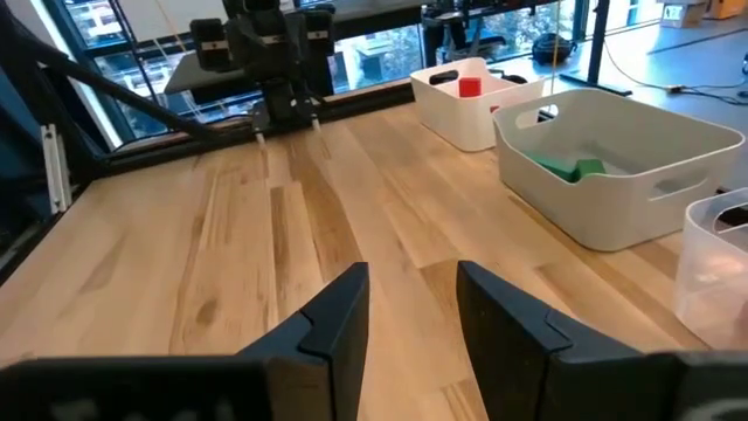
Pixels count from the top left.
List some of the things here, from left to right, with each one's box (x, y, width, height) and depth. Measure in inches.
white plastic bin: [410, 57, 135, 95], 20.3 in
red block: [458, 77, 24, 21], 22.4 in
white plastic bin: [493, 89, 251, 162], 15.7 in
green block: [525, 153, 50, 29], 16.5 in
green block: [572, 159, 35, 23], 15.8 in
white plastic bin: [676, 188, 72, 160], 9.2 in

